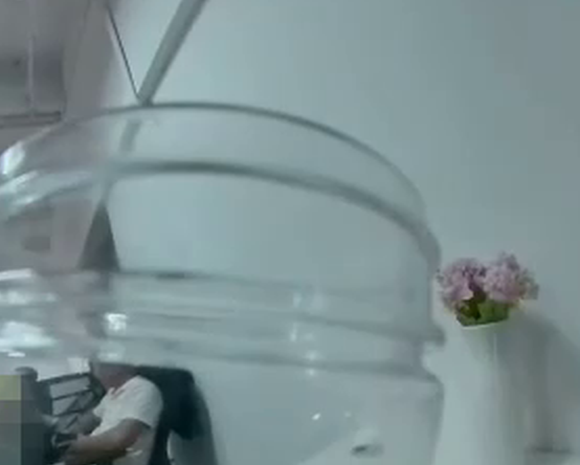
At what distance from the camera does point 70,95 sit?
84.25 inches

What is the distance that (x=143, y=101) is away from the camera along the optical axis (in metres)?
1.355

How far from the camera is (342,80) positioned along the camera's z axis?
0.731 m

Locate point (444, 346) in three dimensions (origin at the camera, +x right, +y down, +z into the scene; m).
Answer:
(0.294, 0.186, 0.580)

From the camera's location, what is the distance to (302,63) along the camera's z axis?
79.7 centimetres

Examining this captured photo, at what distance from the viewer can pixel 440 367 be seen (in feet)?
1.908

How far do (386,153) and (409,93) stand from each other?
0.120 meters

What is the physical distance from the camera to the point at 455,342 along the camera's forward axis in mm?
567

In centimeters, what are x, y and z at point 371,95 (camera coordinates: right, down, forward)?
(17.0, -27.3, 68.7)

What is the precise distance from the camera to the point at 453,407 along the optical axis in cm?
55.3

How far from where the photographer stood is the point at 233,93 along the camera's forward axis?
976 mm

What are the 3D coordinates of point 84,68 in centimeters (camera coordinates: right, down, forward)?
(-119.3, -118.0, 181.5)

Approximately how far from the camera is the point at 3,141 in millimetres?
2453
